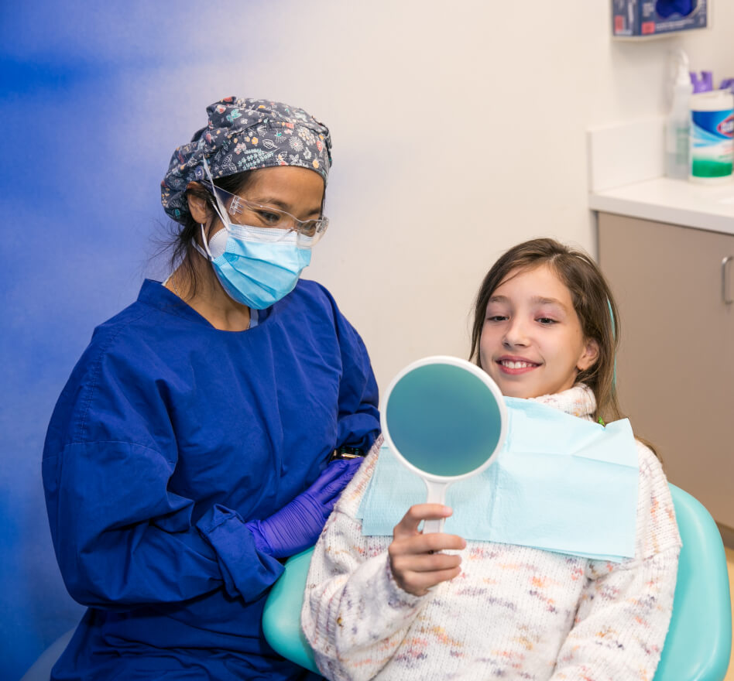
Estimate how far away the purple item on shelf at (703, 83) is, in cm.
234.8
